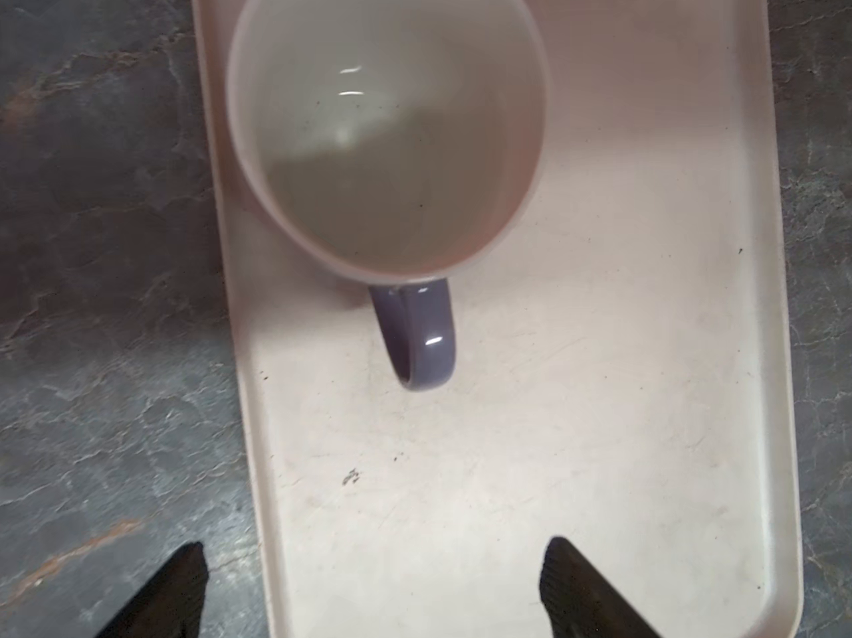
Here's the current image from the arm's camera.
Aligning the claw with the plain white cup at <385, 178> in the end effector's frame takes 0.5 cm to the right and 4.8 cm up.
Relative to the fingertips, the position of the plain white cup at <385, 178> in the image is higher.
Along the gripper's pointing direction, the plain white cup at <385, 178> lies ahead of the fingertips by 13.7 cm.
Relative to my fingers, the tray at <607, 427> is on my right.
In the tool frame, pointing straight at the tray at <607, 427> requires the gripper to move down.
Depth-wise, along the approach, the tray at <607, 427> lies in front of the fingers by 11.4 cm.
